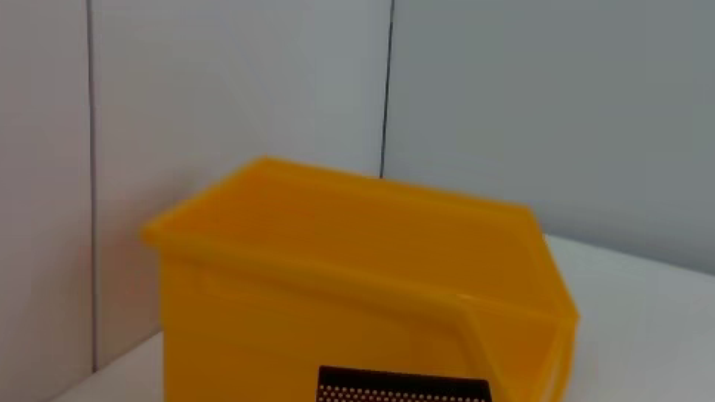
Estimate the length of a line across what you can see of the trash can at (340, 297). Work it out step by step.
Actual size ≈ 23.8 cm
Opposite edges: (161, 297), (570, 297)
Apparent size = 570 - 161 = 409 px
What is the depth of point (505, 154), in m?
0.82
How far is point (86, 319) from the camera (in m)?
0.55
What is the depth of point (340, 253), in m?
0.57
